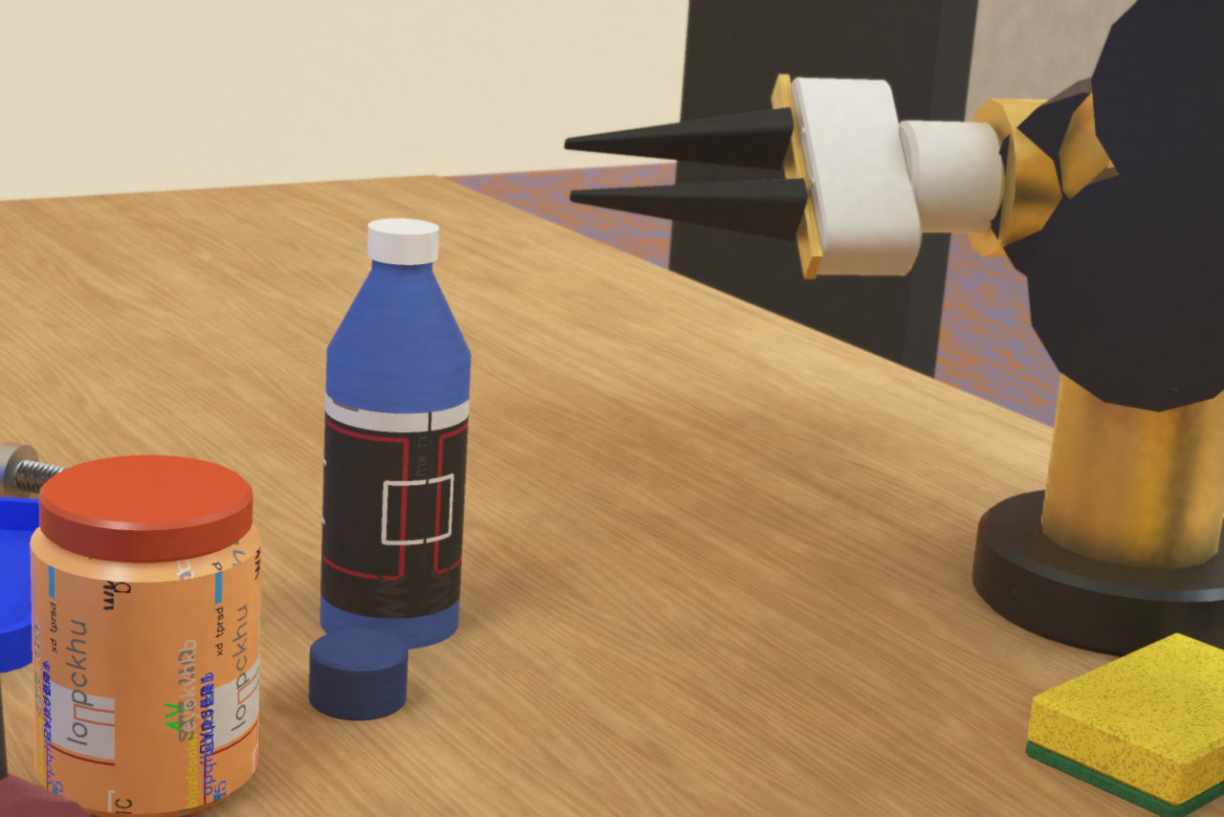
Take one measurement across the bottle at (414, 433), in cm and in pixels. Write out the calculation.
Actual size ~ 6.1 cm
Opposite edges: (324, 430), (466, 436)
Apparent size = sqrt((466 - 324)**2 + (436 - 430)**2) = 142 px
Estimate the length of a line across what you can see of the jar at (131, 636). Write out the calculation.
Actual size ~ 8.0 cm
Opposite edges: (32, 636), (259, 636)
Apparent size = 259 - 32 = 227 px
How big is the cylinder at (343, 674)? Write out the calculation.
Actual size ~ 3.9 cm
Opposite edges: (309, 674), (406, 674)
Apparent size = 406 - 309 = 97 px
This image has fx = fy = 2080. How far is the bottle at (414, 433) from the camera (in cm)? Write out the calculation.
Distance = focal length * actual size / apparent size = 2080 * 6.1 / 142 = 89.4 cm
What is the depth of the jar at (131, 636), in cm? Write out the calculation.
Distance = focal length * actual size / apparent size = 2080 * 8.0 / 227 = 73.3 cm
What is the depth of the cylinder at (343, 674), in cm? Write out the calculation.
Distance = focal length * actual size / apparent size = 2080 * 3.9 / 97 = 83.6 cm
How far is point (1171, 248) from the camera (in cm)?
90.6
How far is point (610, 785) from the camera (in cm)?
80.4
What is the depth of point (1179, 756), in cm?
80.0
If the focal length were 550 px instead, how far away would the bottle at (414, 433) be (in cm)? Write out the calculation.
Distance = focal length * actual size / apparent size = 550 * 6.1 / 142 = 23.6 cm
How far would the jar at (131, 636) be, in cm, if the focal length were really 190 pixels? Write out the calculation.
Distance = focal length * actual size / apparent size = 190 * 8.0 / 227 = 6.7 cm
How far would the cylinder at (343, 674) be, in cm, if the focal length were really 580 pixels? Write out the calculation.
Distance = focal length * actual size / apparent size = 580 * 3.9 / 97 = 23.3 cm
